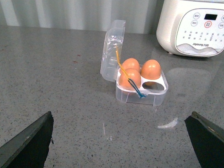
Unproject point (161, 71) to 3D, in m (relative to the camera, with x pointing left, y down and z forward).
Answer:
(-0.106, -0.026, 0.358)

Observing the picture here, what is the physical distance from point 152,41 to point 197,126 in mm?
632

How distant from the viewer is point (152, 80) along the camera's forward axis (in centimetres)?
34.1

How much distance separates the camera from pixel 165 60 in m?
0.517

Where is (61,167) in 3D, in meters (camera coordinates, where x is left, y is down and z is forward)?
(0.066, 0.108, 0.209)

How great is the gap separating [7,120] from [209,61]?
573 millimetres

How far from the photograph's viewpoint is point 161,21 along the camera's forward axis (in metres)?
0.563

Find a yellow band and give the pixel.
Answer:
(117,58)

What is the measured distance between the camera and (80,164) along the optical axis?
0.215 meters

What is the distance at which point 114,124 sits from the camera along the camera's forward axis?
279mm

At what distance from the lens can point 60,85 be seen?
36.3cm

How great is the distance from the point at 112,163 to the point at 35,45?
0.492 meters

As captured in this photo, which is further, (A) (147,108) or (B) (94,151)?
(A) (147,108)

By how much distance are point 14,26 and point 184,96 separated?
2.585 ft

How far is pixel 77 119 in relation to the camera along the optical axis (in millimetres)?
281

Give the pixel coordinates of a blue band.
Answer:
(138,92)

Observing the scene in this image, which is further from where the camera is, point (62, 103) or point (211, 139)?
point (62, 103)

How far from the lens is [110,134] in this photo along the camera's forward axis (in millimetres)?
261

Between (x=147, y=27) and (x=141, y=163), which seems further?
(x=147, y=27)
